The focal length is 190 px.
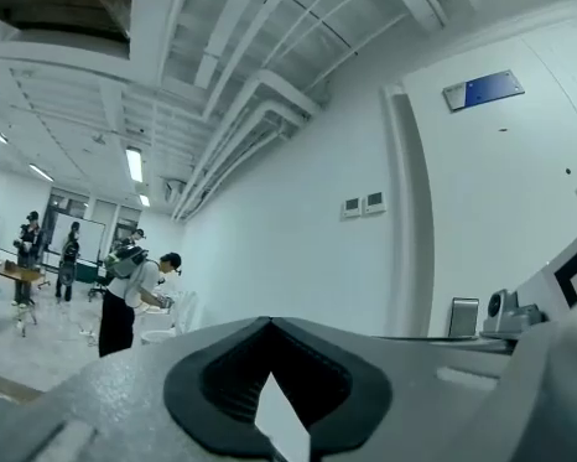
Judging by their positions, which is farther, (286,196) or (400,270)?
(286,196)

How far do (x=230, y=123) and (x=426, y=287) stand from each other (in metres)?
1.54

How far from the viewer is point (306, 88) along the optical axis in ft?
3.63

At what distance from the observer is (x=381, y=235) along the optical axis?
2.272 feet

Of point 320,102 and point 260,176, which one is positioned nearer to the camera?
point 320,102

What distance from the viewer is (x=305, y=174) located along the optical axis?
113.6cm

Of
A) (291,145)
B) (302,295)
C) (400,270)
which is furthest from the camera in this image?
(291,145)

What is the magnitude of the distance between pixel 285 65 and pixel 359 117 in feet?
2.06

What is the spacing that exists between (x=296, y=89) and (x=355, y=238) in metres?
0.93

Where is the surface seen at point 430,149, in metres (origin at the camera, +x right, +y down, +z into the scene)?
(0.485, -0.269, 0.532)

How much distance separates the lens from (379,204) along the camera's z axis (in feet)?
2.36

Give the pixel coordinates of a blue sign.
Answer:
[483,91]

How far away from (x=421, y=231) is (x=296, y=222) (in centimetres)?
66.7

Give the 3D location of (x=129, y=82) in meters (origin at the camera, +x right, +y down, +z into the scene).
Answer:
(-1.134, -1.107, 0.843)

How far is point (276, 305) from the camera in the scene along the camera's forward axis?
3.444ft

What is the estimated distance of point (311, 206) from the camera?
1034 mm

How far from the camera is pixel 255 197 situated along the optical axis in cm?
158.6

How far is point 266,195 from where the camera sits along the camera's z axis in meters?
1.44
